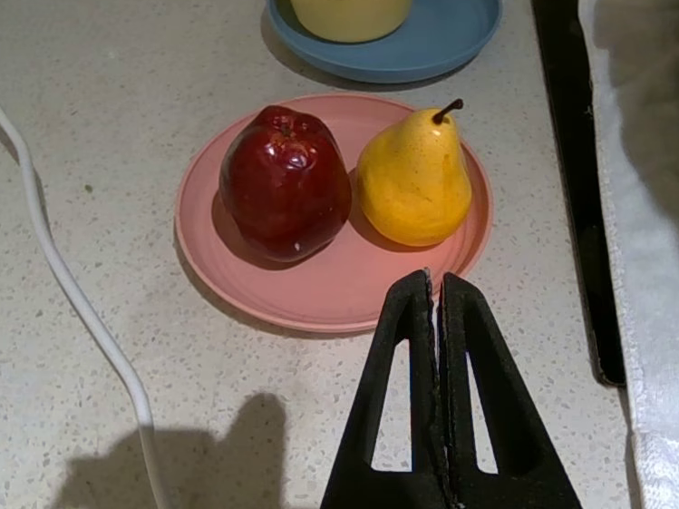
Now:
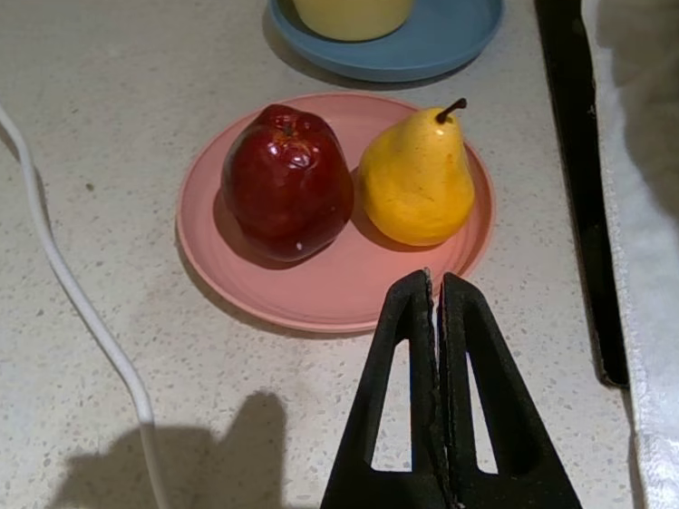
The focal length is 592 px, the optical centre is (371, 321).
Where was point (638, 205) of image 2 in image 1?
[635, 205]
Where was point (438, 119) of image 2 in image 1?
[435, 119]
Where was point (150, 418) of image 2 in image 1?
[148, 418]
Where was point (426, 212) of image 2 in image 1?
[424, 213]
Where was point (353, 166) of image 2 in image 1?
[350, 167]
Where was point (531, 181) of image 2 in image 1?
[529, 182]
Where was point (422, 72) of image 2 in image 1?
[420, 73]
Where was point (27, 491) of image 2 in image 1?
[26, 491]
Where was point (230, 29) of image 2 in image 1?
[229, 31]
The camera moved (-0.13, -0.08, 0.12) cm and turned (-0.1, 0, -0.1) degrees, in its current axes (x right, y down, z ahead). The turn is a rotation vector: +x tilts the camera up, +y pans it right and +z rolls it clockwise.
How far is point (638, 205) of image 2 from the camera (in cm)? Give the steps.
Match in image 1: (635, 205)
Lens distortion: small
Without the rotation = (635, 205) rotated by (0.1, 0, 0.1) degrees = (635, 204)
Parallax in x = 635 - 638 = -3 px, too small to triangulate
Estimated depth ≈ 39.1 cm
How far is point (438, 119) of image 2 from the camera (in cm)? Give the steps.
Match in image 1: (435, 119)
Lens distortion: small
Without the rotation = (435, 119) rotated by (0.1, 0, 0.1) degrees = (435, 118)
Parallax in x = 435 - 438 = -3 px, too small to triangulate
Estimated depth ≈ 31.9 cm
